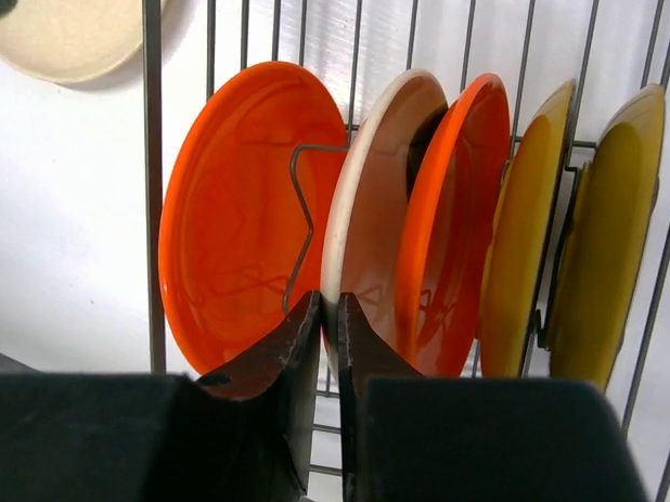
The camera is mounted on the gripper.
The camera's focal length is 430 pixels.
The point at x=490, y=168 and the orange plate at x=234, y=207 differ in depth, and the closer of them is the orange plate at x=234, y=207.
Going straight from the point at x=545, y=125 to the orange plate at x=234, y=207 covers 12.3 centimeters.
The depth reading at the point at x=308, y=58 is 26.0 centimeters.
